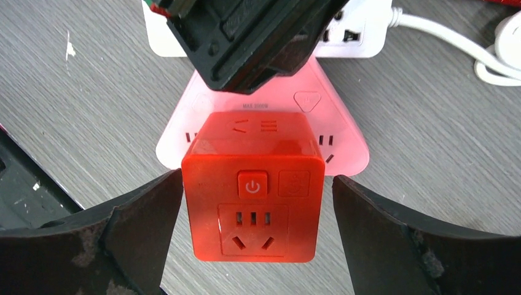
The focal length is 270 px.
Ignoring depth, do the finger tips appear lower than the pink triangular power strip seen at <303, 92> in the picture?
yes

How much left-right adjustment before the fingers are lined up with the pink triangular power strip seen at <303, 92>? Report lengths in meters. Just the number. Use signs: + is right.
+0.029

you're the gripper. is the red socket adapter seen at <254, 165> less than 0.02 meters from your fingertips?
no

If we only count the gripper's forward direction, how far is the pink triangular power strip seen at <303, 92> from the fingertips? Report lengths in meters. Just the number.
0.051

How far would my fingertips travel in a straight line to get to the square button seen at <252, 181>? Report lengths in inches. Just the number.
1.3

